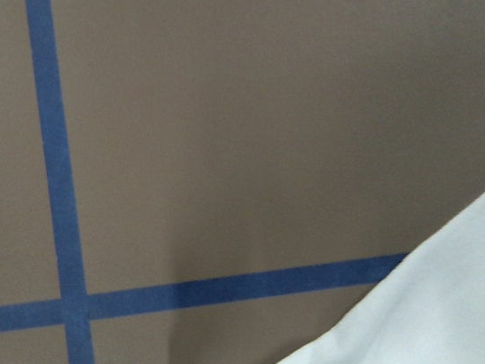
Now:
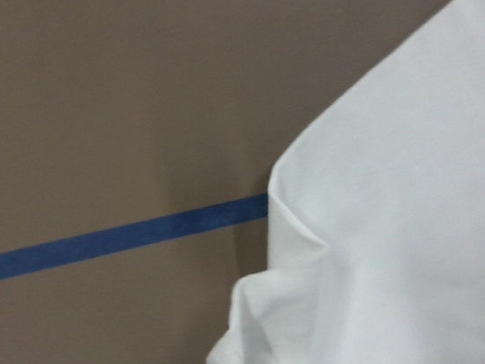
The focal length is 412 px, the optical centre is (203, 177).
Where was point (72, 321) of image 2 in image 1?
[191, 363]
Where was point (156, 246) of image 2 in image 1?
[278, 296]
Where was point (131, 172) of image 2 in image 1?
[259, 220]
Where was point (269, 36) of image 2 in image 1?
[407, 92]
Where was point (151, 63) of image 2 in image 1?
[285, 115]
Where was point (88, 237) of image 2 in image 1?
[213, 281]
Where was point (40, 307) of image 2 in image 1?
[162, 345]
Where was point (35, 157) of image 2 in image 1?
[170, 200]
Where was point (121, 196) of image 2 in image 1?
[248, 243]
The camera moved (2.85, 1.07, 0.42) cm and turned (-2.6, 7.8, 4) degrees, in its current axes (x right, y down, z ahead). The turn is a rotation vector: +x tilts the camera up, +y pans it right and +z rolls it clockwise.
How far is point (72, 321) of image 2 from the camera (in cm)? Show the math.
Same point in image 1: (191, 363)
Lens distortion: small
Corrected for the turn = (191, 363) rotated by (2.6, -7.8, -4) degrees = (147, 345)
Shift in x = 147 - 72 = 75 px
Pixels from centre = 147 - 203 = -56 px
Depth = (focal length * move right - pixels from centre * move ahead) / shift = (412 * 2.85 - (-56) * 0.42) / 75 = (1174.2 - (-23.52)) / 75 = 1197.72 / 75 = 16.0 cm
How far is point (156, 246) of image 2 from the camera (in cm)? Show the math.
Same point in image 1: (278, 296)
Lens distortion: small
Corrected for the turn = (278, 296) rotated by (2.6, -7.8, -4) degrees = (228, 271)
Shift in x = 228 - 156 = 72 px
Pixels from centre = 228 - 203 = 25 px
Depth = (focal length * move right - pixels from centre * move ahead) / shift = (412 * 2.85 - 25 * 0.42) / 72 = (1174.2 - 10.5) / 72 = 1163.7 / 72 = 16.2 cm
